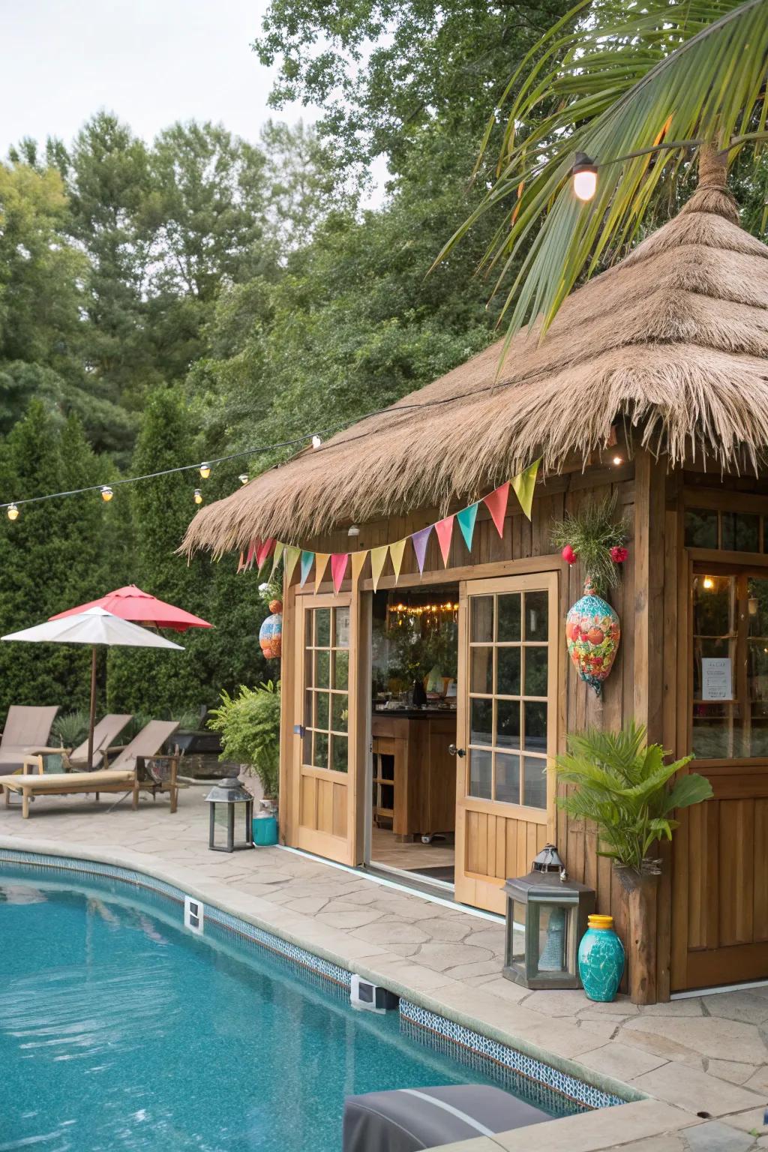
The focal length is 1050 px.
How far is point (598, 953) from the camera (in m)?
4.523
